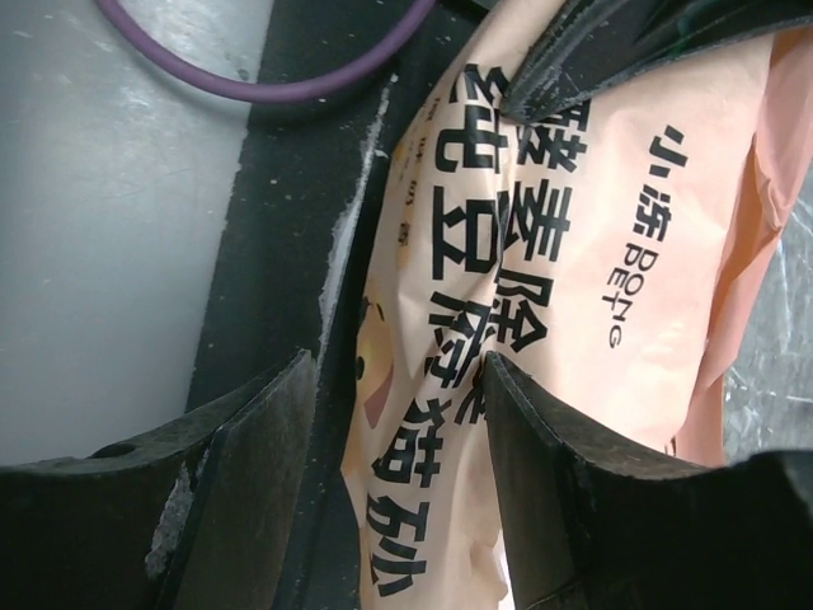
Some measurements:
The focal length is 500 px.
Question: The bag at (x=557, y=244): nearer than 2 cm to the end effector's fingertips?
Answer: No

